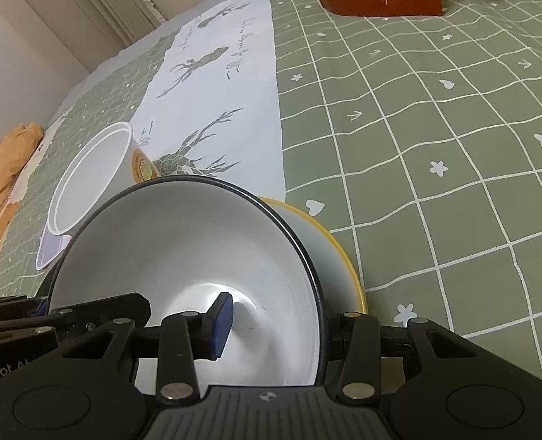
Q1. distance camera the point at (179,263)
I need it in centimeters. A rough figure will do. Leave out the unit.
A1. 15

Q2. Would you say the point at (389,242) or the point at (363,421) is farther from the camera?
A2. point at (389,242)

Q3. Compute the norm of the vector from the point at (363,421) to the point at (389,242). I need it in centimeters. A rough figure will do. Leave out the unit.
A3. 16

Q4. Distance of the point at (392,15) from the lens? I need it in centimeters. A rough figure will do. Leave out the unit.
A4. 35

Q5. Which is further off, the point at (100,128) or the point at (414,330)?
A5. point at (100,128)

